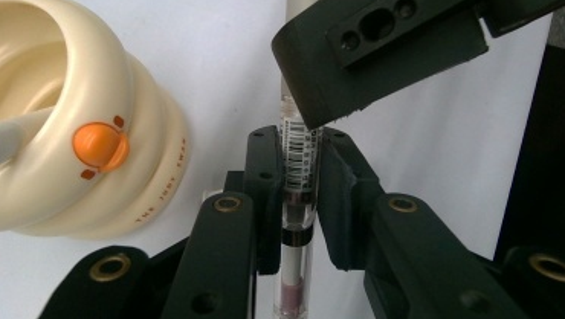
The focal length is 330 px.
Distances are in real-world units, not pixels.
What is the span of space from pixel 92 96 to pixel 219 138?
9.8cm

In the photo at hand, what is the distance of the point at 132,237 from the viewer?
198 millimetres

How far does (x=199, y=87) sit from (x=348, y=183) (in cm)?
16.6

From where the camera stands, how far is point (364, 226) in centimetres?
8.1

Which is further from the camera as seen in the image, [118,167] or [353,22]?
[118,167]

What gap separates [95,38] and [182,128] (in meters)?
0.074

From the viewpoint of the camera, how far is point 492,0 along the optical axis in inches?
2.01

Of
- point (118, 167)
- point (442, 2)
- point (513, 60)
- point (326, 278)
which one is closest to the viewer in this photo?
point (442, 2)

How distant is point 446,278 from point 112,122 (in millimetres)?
118

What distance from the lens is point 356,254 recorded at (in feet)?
0.279

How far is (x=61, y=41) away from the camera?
158 mm

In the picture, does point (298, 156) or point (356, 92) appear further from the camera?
point (298, 156)

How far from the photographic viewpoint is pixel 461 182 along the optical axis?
18.9 cm

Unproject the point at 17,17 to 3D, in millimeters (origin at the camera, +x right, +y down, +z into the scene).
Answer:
(-117, -63, 141)

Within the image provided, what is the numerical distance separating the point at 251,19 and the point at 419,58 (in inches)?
7.71

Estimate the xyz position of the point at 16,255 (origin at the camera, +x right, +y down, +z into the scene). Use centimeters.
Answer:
(-16.6, 6.0, 20.2)

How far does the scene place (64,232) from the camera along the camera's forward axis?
15.0cm

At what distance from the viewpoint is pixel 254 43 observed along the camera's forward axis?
0.226m

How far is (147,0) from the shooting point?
0.807ft

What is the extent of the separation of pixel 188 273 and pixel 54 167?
8.7cm

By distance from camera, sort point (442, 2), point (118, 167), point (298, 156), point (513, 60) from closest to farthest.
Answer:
point (442, 2)
point (298, 156)
point (118, 167)
point (513, 60)

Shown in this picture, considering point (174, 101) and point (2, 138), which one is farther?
point (174, 101)

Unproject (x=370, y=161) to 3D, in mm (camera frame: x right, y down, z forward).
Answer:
(51, 1, 196)
